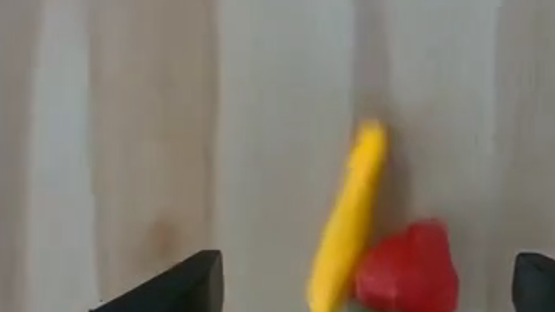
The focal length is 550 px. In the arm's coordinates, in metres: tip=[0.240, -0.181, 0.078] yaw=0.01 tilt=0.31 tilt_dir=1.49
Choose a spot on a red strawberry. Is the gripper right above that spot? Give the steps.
Red strawberry: at (413, 275)
Spot straight below the gripper: (348, 231)
Offset right in the image ≈ 0.019 m
Offset up in the image ≈ -0.012 m
Image right, in the arm's axes = (cos(yaw), sin(yaw)) = (cos(0.01), sin(0.01)) = (1.000, 0.010)
Image up, in the arm's axes = (-sin(yaw), cos(yaw)) = (-0.010, 1.000)
Move = offset right · image right + offset up · image up = 0.019 · (1.000, 0.010) + (-0.012) · (-0.010, 1.000) = (0.019, -0.012) m
Goal = tip + move = (0.240, -0.181) + (0.019, -0.012) = (0.259, -0.193) m
Length of the move = √(0.019² + (-0.012)²) = 0.022 m
Lined up (within 0.02 m)? 0.022 ≥ 0.02, so no
